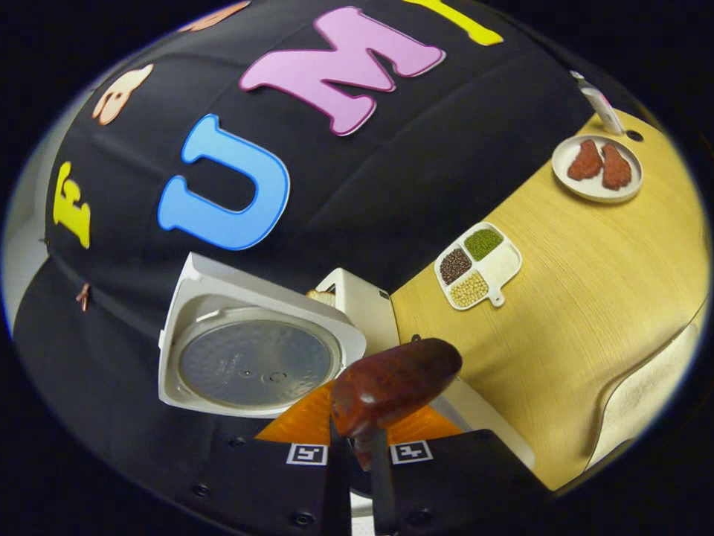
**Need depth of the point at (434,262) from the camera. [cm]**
It's about 50.0 cm away.

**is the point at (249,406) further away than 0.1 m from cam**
yes

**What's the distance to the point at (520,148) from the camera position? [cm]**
The depth is 40.7 cm.

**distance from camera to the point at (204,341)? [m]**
0.183 m from the camera.

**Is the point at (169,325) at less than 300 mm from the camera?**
yes

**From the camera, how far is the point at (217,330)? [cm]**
I'd say 18.5 cm.

